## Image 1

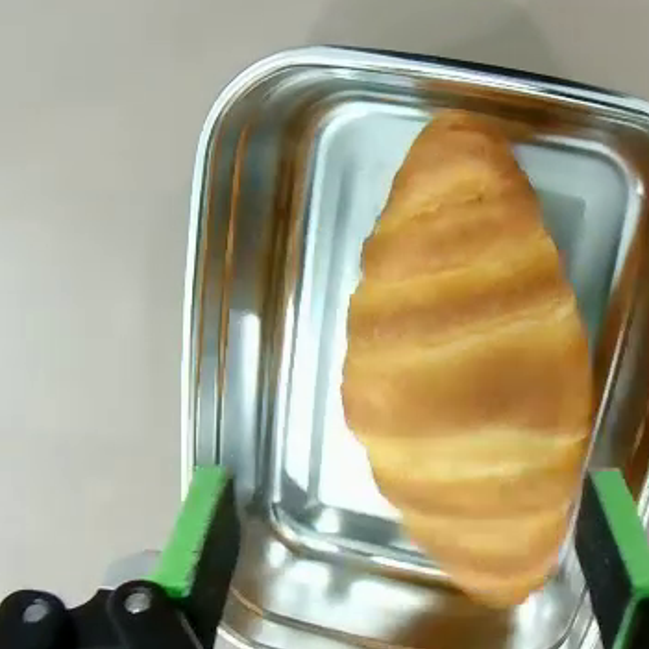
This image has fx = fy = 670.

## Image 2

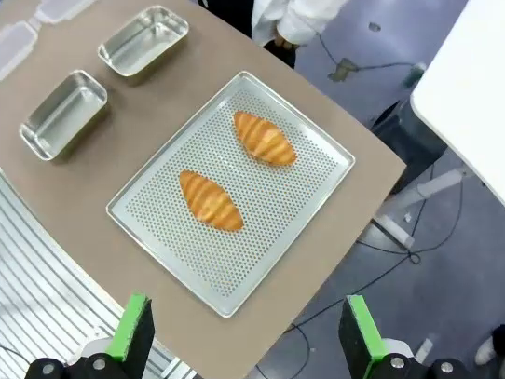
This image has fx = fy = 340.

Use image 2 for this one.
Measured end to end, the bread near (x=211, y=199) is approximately 0.145 metres.
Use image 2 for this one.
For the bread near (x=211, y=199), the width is 0.071 metres.
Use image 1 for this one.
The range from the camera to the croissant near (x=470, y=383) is 0.169 metres.
